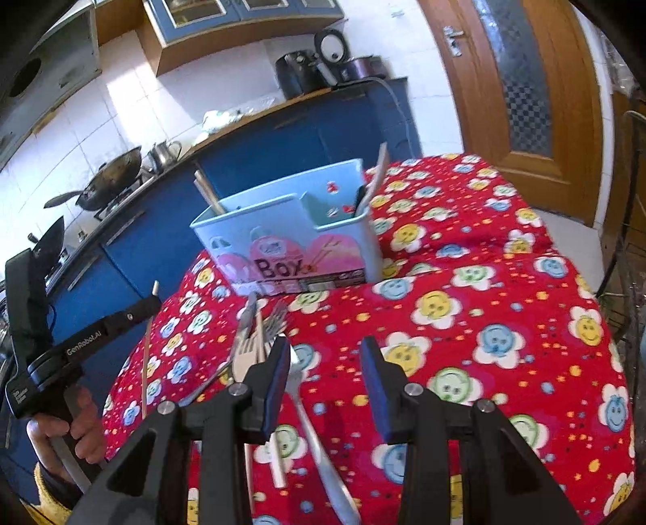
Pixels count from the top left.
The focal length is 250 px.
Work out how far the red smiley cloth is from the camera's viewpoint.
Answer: 16.6 centimetres
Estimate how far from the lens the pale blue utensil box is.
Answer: 21.9 centimetres
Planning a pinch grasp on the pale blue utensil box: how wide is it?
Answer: 12.6 centimetres
